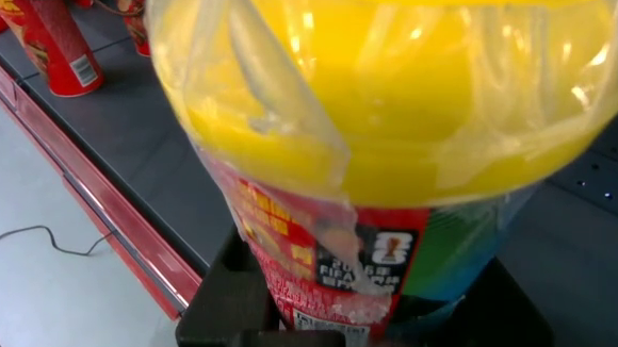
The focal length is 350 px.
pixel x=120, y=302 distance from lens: 45.9 in
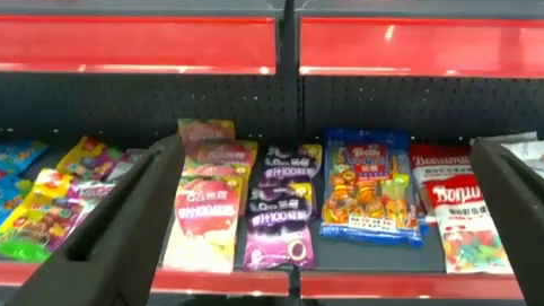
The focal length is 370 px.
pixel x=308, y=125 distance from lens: 28.2 in
